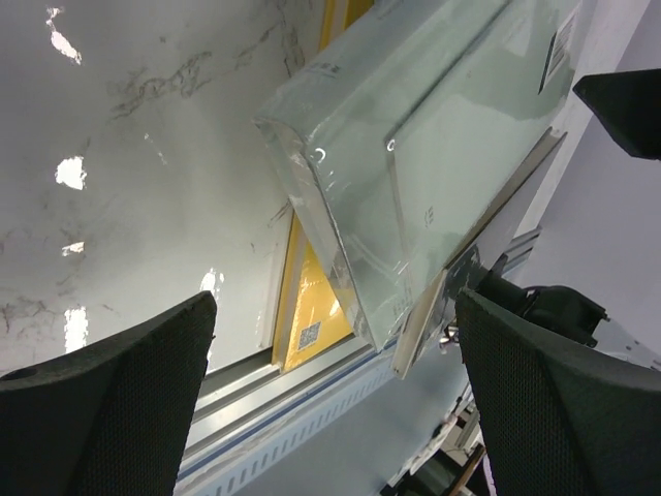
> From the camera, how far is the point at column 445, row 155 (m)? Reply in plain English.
I'd say 0.148 metres.
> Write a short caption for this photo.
Pale green wrapped package between gripper fingers
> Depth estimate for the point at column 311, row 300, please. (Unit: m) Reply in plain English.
Estimated at 0.243 metres.
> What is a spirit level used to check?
It is used to check whether a surface is perfectly horizontal or vertical.
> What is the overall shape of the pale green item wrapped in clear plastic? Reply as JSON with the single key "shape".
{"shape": "rectangular block"}
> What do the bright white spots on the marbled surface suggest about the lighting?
Overhead lights are reflecting off the glossy surface as bright glare spots.
